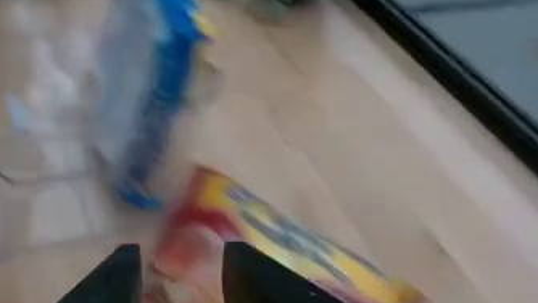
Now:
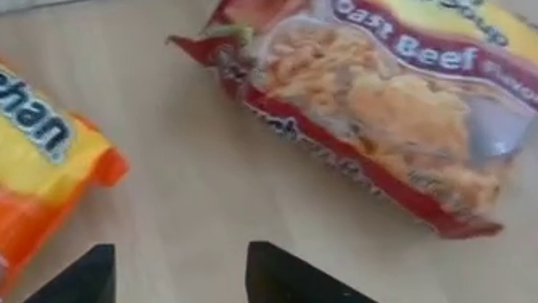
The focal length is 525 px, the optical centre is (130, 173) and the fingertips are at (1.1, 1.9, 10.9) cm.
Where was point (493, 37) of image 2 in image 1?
[342, 280]
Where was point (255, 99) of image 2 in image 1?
out of view
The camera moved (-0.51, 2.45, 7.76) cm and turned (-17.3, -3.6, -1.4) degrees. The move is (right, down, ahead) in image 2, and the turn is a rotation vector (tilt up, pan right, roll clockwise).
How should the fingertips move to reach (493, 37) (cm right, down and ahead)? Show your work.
In image 1: (342, 280)
Lens distortion: small
Without the rotation = (342, 280) rotated by (17.3, 3.6, 1.4) degrees = (377, 126)
Shift in x = 377 - 493 = -116 px
Pixels from centre = 377 - 130 = 247 px
Depth = (focal length × move right - pixels from centre × move ahead) / shift = (525 × (-0.51) - 247 × 7.76) / (-116) = (-267.75 - 1916.72) / (-116) = -2184.47 / (-116) = 18.8 cm
Right of the camera ≈ 13.2 cm
Down from the camera ≈ -5.0 cm
From the fingertips = (right, down, depth) - fingertips = (13.2, -5.0, 18.8) - (1.1, 1.9, 10.9) = (12.1, -6.9, 7.9) cm
Would the fingertips close on that exact spot? no
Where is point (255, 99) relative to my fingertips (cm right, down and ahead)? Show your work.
In image 1: out of view, so can't triangulate
Depth ≈ 18.8 cm
Right of the camera = (x - centre x) × depth / focal length = (255 - 130) × 18.8 / 525 = 4.5 cm
Down from the camera = (y - centre y) × depth / focal length = (99 - 173) × 18.8 / 525 = -2.6 cm
From the fingertips = (right, down, depth) - fingertips = (4.5, -2.6, 18.8) - (1.1, 1.9, 10.9) = (3.4, -4.5, 7.9) cm
Would the fingertips close on that exact spot? no
